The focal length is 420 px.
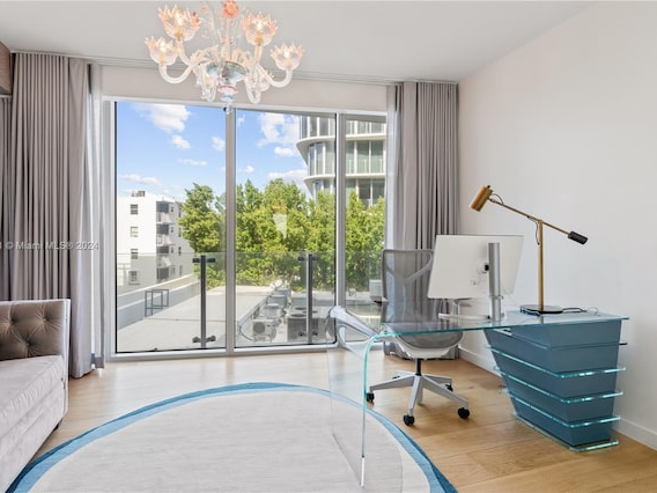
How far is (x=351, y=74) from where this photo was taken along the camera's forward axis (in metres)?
3.85

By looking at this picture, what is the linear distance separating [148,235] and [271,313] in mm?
1373

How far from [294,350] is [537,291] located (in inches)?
87.5

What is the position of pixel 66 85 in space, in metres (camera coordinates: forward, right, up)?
(3.35, -2.11, 1.30)

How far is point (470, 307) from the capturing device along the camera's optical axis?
8.03 feet

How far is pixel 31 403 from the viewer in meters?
1.96

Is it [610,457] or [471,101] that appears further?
[471,101]

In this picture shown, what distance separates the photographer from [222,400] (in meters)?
2.83

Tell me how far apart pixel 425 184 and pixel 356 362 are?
252 centimetres

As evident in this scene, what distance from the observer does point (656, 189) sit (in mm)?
2294

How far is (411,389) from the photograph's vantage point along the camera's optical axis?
3028 mm

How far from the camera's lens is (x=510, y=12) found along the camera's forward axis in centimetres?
279

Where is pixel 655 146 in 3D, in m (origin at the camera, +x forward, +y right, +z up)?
(2.30, 1.75, 0.54)

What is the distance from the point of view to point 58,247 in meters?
3.33

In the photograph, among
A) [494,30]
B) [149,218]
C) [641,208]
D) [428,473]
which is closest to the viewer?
[428,473]

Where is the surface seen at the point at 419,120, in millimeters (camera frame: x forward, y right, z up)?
(4029, 862, 1194)

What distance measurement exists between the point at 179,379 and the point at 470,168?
124 inches

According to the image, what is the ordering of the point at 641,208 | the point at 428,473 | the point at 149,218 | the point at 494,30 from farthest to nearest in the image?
the point at 149,218 > the point at 494,30 > the point at 641,208 > the point at 428,473

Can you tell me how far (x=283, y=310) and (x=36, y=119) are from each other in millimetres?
2655

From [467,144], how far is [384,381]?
2.34m

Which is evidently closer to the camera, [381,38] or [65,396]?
[65,396]

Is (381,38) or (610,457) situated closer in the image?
(610,457)

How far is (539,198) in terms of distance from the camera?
3140mm
